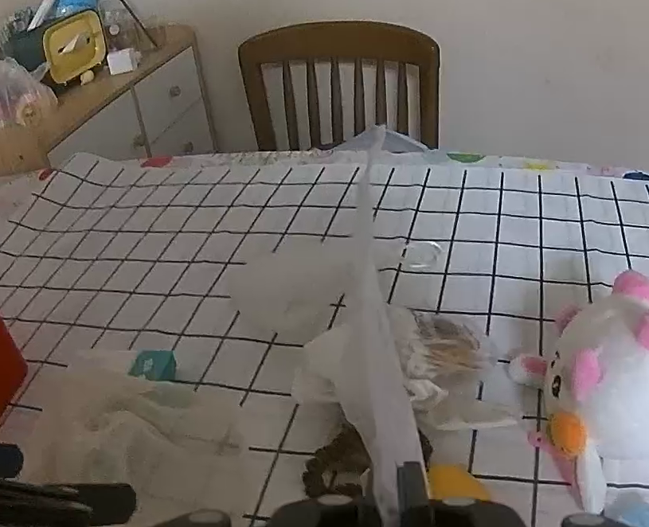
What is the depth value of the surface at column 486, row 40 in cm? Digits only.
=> 118.0
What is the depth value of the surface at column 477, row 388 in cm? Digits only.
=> 36.4
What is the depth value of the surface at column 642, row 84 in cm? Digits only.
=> 113.8
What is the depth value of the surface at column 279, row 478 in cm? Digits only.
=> 33.0
